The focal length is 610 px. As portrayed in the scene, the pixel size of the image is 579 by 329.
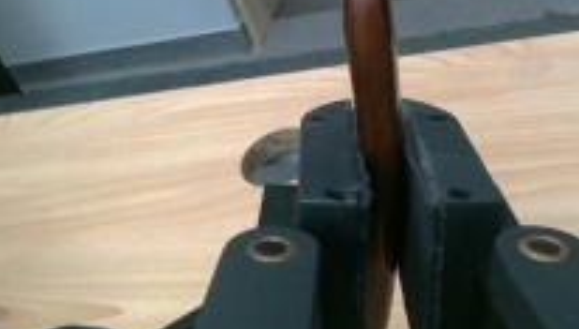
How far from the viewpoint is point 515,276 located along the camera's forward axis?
6.4 centimetres

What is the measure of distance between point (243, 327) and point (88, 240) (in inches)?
12.73

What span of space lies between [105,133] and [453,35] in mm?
1129

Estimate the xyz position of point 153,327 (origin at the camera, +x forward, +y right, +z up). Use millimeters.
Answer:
(299, -64, -76)

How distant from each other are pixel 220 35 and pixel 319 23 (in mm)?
269

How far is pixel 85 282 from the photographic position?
33.6 centimetres

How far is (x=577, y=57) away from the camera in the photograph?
0.34 metres

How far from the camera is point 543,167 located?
29.1 centimetres

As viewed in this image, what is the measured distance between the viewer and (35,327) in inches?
12.78

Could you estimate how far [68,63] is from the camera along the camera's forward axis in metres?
1.81

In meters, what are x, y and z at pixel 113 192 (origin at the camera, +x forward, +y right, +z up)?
(0.388, -0.108, -0.017)

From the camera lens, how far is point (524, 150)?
0.30 m

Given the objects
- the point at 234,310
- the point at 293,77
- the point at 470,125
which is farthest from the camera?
the point at 293,77

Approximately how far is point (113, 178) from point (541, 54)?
27.5cm

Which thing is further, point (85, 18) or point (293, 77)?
point (85, 18)

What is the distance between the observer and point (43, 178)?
1.390 feet

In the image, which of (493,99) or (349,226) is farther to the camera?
(493,99)

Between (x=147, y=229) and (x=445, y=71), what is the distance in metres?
0.20

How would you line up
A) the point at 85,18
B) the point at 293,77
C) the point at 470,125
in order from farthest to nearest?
the point at 85,18
the point at 293,77
the point at 470,125

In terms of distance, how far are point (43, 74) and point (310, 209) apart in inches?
76.43

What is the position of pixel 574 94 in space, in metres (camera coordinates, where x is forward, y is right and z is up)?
(0.318, 0.154, 0.038)

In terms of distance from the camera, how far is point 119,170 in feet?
1.32
